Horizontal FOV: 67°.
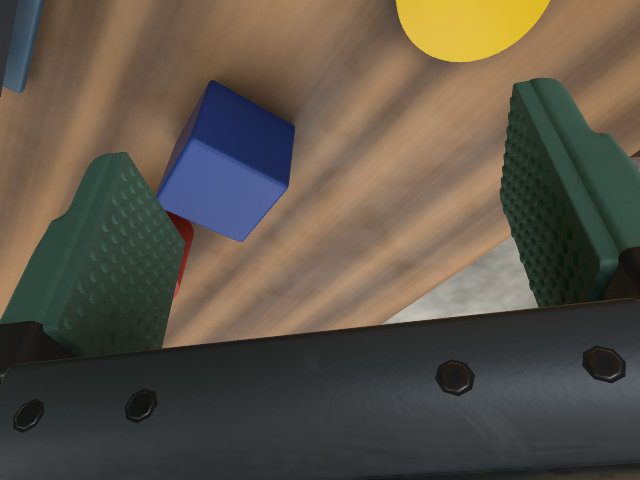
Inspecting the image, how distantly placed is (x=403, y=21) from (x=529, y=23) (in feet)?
0.154

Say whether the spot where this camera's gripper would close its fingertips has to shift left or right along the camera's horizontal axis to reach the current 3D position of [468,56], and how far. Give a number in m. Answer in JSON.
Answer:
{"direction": "right", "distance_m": 0.058}

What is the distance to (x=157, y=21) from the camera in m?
0.197

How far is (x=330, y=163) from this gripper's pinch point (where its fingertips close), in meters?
0.121

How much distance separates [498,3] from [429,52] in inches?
1.15

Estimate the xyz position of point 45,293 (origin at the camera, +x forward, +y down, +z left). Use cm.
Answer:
(9.4, 1.1, 5.4)

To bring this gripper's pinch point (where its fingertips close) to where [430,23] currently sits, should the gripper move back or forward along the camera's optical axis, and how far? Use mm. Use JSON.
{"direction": "forward", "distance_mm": 48}

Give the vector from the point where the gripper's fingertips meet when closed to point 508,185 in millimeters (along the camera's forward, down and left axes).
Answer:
(-7, 4, -48)

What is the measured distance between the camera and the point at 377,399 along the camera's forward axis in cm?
6.1

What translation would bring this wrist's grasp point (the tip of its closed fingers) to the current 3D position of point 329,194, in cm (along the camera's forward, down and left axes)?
(13.5, -0.8, -0.4)

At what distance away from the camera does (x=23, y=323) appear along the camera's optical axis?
8.9 cm

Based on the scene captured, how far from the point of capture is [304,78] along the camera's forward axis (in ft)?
0.701

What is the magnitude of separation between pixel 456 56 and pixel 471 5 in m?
0.021

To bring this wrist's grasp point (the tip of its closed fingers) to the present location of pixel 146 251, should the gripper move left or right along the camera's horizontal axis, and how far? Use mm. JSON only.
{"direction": "left", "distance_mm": 46}

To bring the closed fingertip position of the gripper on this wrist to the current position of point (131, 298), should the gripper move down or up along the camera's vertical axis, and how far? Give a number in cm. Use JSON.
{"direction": "down", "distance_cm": 3.2}

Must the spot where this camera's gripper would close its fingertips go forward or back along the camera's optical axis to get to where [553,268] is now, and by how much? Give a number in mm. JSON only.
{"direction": "back", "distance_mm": 34}

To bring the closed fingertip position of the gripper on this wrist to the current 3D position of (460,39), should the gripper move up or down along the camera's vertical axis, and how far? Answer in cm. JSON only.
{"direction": "up", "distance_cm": 5.9}

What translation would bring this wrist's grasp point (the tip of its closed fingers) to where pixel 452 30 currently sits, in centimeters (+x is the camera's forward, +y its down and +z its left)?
(4.9, -6.1, -4.9)

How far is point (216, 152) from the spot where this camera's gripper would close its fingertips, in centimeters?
7.5

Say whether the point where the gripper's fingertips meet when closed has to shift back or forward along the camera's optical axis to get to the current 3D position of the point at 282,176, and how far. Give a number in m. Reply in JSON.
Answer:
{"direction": "forward", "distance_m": 0.074}
